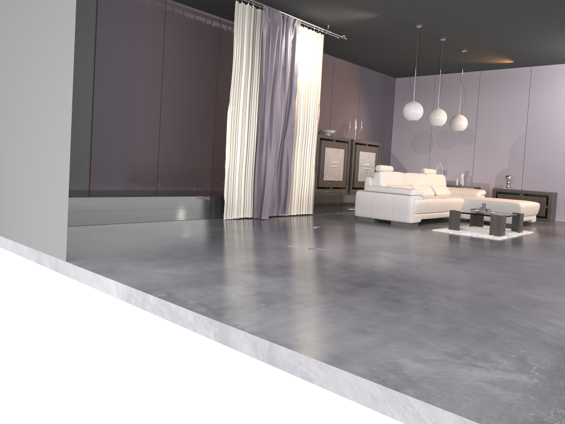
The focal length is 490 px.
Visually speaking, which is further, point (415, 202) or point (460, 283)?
point (415, 202)

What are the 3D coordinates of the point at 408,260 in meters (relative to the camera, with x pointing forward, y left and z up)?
(4.24, -1.09, -0.63)

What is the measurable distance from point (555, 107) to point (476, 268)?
680cm

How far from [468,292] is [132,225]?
3628 mm

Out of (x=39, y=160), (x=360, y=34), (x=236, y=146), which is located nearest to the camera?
(x=39, y=160)

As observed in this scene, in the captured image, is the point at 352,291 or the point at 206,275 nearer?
the point at 352,291

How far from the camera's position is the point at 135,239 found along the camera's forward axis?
446 cm

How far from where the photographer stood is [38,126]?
372 centimetres

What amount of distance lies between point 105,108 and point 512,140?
7.82m

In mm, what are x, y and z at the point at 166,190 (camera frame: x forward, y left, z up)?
(7017, 1660, -42)

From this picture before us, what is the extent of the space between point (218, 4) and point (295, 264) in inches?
183

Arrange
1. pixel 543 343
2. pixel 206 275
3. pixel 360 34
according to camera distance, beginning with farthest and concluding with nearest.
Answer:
pixel 360 34 → pixel 206 275 → pixel 543 343

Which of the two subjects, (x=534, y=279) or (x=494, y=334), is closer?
(x=494, y=334)

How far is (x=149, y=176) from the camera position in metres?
6.87

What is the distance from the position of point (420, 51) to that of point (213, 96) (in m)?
4.01

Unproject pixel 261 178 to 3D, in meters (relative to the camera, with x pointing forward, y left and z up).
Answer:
(6.70, 0.28, 0.13)

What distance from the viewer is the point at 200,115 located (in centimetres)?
746

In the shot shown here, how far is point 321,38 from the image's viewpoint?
25.2 ft

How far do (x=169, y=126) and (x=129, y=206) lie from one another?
186cm

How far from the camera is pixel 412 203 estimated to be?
6803mm

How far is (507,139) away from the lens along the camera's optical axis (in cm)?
996

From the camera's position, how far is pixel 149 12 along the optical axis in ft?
21.9

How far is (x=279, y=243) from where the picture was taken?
4.73 meters
